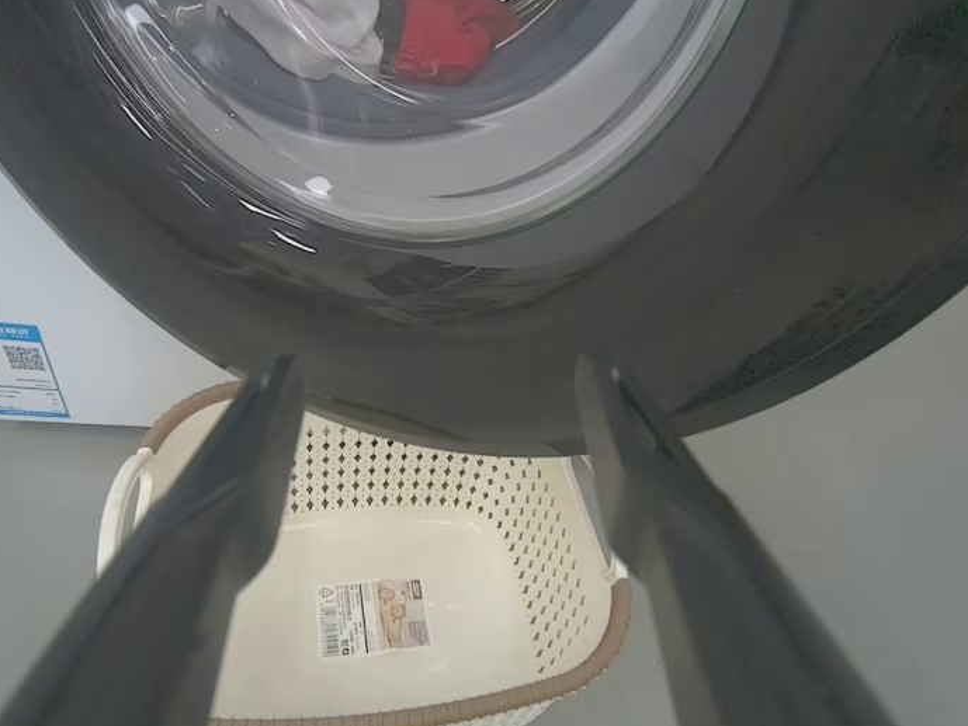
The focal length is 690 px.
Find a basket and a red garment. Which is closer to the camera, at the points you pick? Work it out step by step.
Basket: pixel (443, 539), depth ~ 57.3 cm
Red garment: pixel (455, 24), depth ~ 43.9 cm
Compare the depths: 43.9 < 57.3
Answer: red garment
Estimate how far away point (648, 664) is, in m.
0.519
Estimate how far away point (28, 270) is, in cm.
47.1
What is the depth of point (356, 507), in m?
0.574
